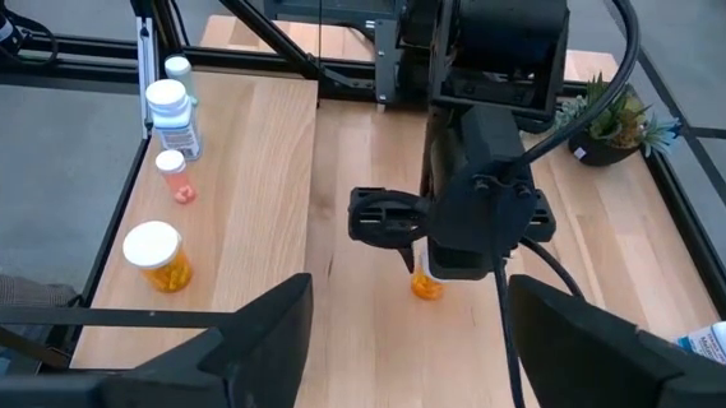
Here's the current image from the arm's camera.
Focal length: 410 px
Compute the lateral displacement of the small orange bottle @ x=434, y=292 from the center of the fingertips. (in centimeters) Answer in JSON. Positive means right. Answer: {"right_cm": 6.1}
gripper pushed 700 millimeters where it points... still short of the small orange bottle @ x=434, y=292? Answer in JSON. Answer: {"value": false}
